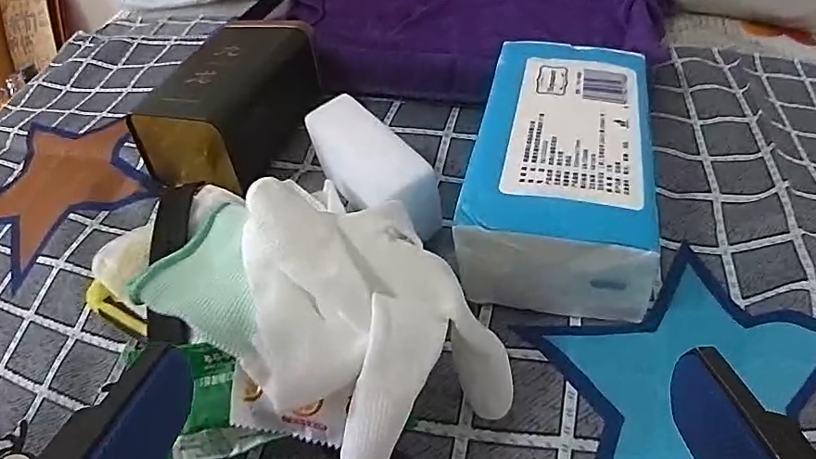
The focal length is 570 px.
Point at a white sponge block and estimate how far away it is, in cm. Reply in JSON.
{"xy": [372, 167], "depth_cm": 27.6}
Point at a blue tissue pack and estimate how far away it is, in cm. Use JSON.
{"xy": [557, 204], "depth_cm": 23.8}
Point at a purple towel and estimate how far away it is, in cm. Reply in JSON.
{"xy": [402, 24], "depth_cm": 48.3}
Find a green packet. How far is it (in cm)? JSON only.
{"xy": [207, 439], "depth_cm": 21.0}
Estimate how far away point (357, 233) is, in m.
0.210
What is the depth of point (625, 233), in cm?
22.6
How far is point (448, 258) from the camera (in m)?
0.293
